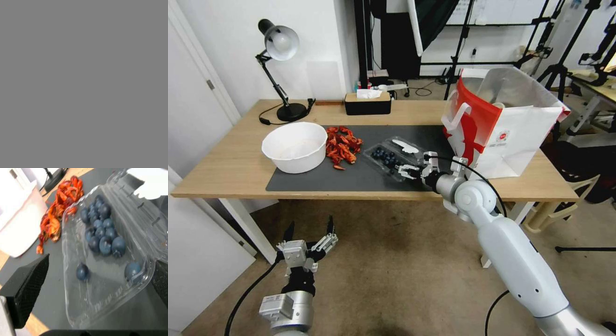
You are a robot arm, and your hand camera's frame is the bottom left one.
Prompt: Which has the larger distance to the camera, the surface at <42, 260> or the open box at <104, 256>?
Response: the open box at <104, 256>

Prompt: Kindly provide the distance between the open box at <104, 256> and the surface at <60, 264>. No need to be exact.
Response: approx. 10cm

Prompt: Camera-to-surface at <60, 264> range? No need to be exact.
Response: approx. 24cm

